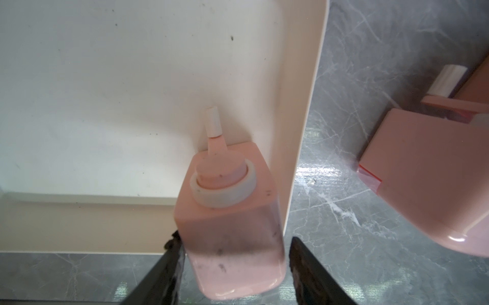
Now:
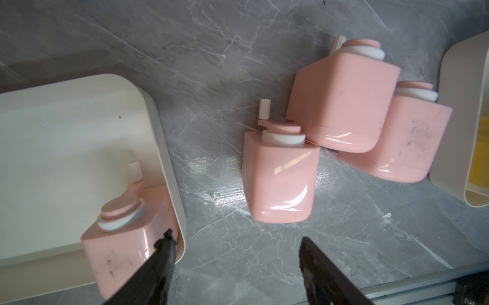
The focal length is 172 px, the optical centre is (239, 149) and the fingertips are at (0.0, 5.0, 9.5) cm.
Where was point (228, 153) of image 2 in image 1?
[351, 132]
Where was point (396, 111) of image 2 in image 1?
out of view
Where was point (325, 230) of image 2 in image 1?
[409, 247]
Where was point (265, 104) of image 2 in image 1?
[455, 73]
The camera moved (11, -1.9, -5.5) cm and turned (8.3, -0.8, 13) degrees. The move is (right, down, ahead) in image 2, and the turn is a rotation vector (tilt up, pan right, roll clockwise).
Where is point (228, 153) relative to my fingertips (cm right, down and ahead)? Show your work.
Match in image 1: (351, 132)
Lens distortion: small
With the camera's turn undone = (351, 132) rotated by (-8.3, 0.8, -13) degrees = (349, 132)
Disparity in x = 349 - 228 = 121 px
Pixels from centre = 349 - 239 = 110 px
Depth = (focal length * move right - pixels from centre * move ahead) / disparity = (172 * 11 - 110 * (-5.5)) / 121 = (1892 - (-605)) / 121 = 2497 / 121 = 20.6 cm
Right of the camera = (x - centre x) * depth / focal length = (228 - 239) * 20.6 / 172 = -1.3 cm
Down from the camera = (y - centre y) * depth / focal length = (153 - 149) * 20.6 / 172 = 0.5 cm
Offset = (right, down, depth) - fingertips = (-1.3, 0.5, 20.6) - (0.0, 5.0, 9.5) = (-1.3, -4.5, 11.1) cm
Between the fingers? no
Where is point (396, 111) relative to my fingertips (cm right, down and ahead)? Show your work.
Match in image 1: out of view, so can't triangulate
Estimated depth: about 13.1 cm
Right of the camera = (x - centre x) * depth / focal length = (396 - 239) * 13.1 / 172 = 12.0 cm
Down from the camera = (y - centre y) * depth / focal length = (111 - 149) * 13.1 / 172 = -2.9 cm
Offset = (right, down, depth) - fingertips = (12.0, -2.9, 13.1) - (0.0, 5.0, 9.5) = (12.0, -7.9, 3.6) cm
Between the fingers? no
